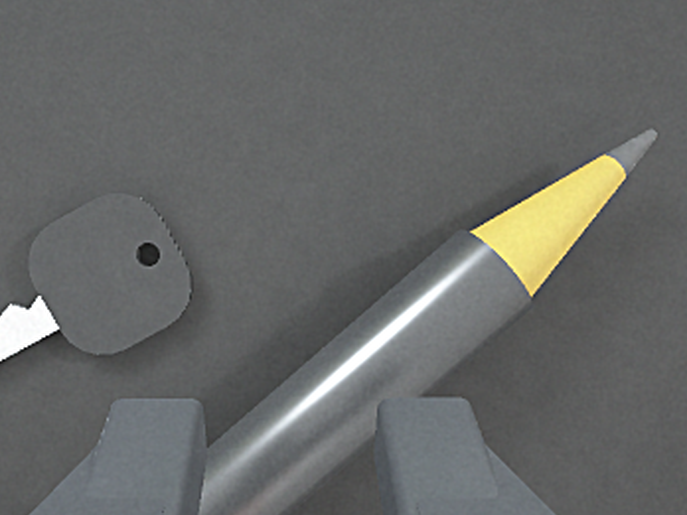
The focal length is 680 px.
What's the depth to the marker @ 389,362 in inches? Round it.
Its depth is about 4 inches.
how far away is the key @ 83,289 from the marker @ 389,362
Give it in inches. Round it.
About 2 inches apart.
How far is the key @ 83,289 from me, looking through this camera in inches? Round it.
The depth is 4 inches.
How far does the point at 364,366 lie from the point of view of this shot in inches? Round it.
Around 4 inches.
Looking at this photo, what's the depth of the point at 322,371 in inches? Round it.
4 inches or so.
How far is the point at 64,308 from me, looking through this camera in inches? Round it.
4 inches or so.
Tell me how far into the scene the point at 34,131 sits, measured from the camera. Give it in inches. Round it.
4 inches.
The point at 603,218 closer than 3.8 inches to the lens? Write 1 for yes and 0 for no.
0
